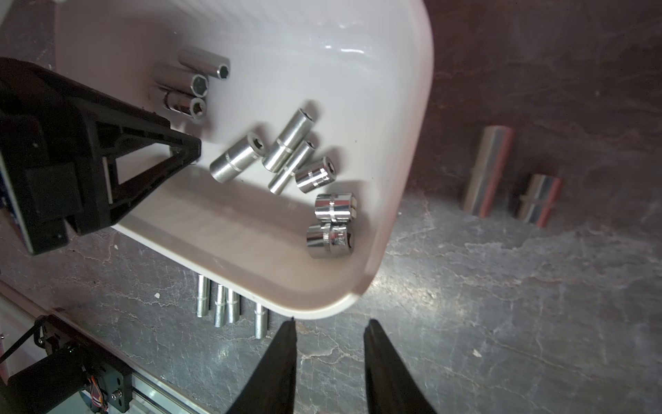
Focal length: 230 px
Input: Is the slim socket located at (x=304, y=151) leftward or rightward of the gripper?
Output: left
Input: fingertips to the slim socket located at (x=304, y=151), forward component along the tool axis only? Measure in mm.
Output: 107 mm
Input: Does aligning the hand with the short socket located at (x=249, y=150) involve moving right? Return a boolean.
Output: false
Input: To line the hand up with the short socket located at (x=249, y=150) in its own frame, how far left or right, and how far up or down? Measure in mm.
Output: 62 mm to the left and 42 mm up
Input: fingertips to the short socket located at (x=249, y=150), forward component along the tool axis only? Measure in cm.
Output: 11.7 cm
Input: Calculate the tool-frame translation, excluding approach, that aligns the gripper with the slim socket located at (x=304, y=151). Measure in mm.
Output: 18 mm to the left and 44 mm up
